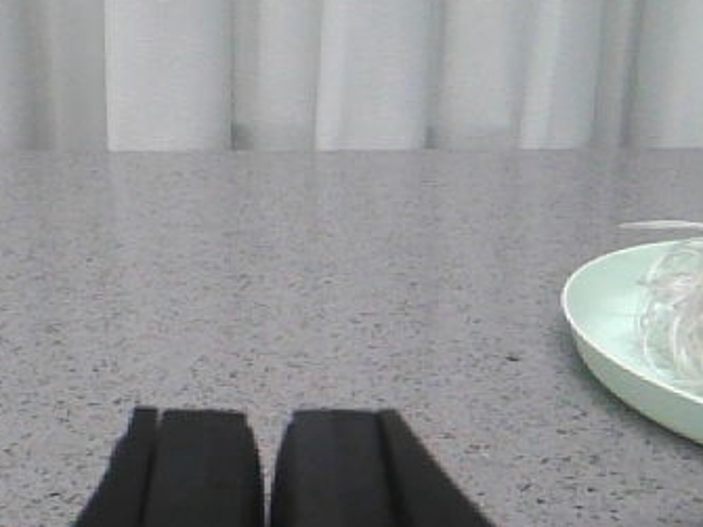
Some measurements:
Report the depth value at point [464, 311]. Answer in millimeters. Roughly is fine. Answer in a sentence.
Its depth is about 445 millimeters.
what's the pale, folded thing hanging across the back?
a curtain
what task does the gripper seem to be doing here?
handling clear stringy strands
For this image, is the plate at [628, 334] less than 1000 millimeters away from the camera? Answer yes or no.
yes
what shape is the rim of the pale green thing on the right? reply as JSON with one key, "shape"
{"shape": "round"}
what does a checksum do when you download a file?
It lets you check that the file wasn't corrupted or changed along the way.
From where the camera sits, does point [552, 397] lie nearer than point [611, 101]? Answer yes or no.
yes
